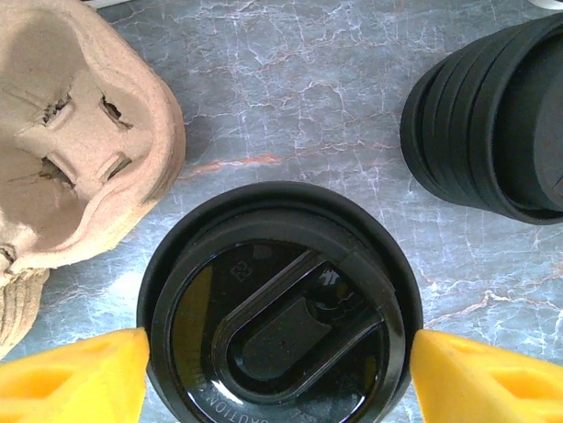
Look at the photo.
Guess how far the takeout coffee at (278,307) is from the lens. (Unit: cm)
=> 9.9 cm
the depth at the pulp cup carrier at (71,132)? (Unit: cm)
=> 19.2 cm
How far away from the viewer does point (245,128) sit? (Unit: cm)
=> 21.4 cm
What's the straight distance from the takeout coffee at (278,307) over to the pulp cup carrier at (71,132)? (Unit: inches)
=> 6.4 in
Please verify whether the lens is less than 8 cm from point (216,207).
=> no
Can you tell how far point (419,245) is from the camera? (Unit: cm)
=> 21.8 cm
